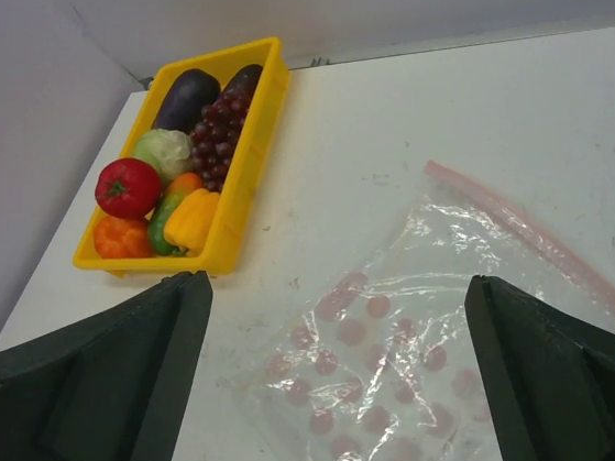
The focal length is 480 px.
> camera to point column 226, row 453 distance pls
Maybe 19.7in.
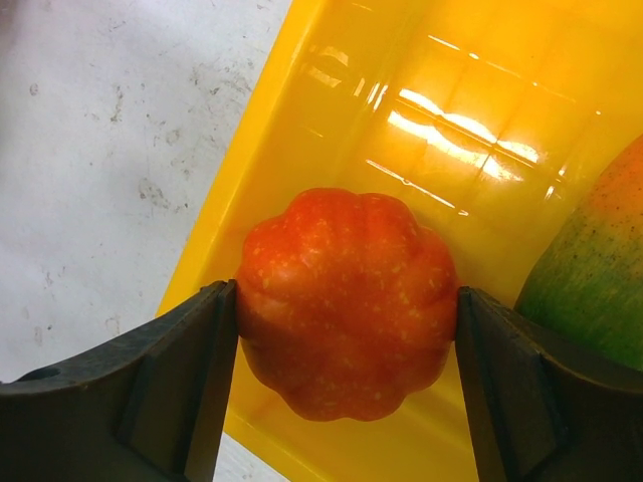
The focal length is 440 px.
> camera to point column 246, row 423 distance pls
Maybe 6.0in.
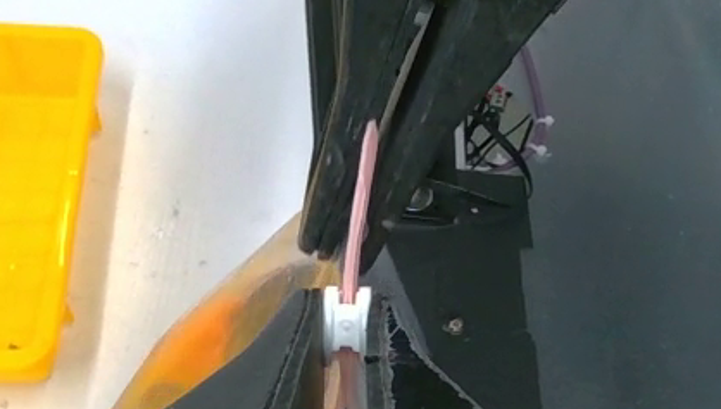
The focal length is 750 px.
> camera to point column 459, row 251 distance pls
Maybe 20.9in.
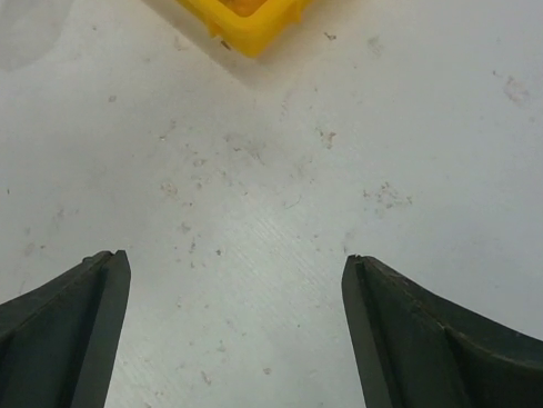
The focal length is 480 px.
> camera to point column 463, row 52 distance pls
Maybe 16.4in.
